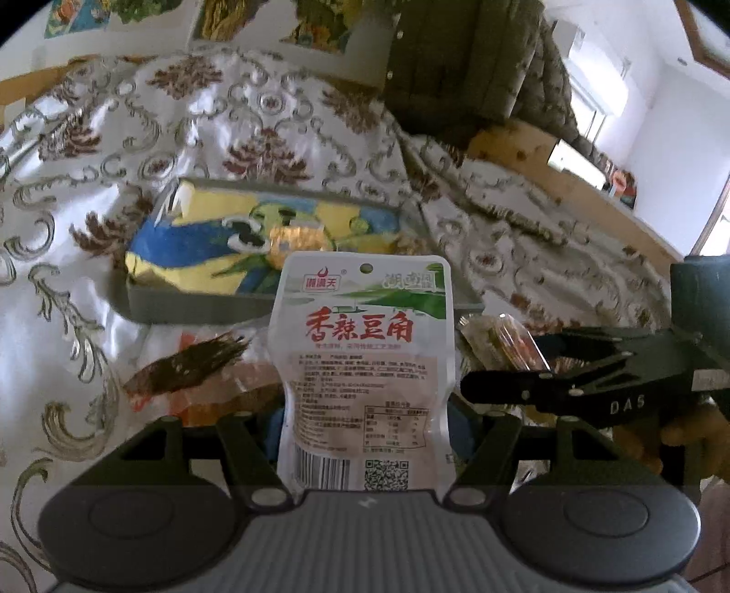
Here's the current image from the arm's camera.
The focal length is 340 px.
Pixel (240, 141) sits 20.3 inches from the camera.
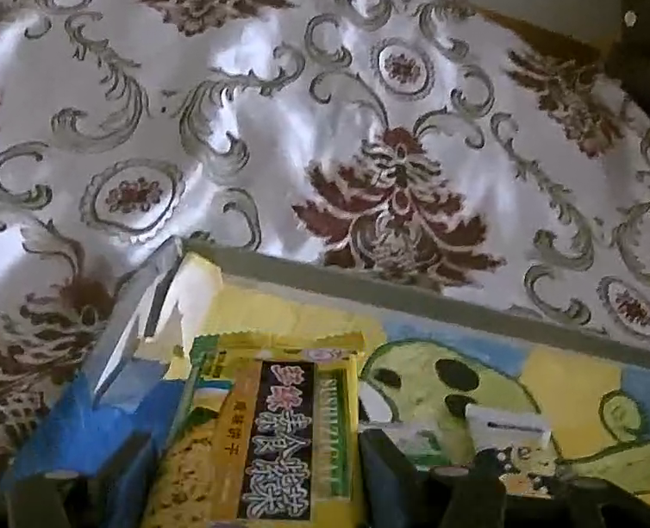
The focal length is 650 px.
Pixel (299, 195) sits 17.9 inches from the camera.
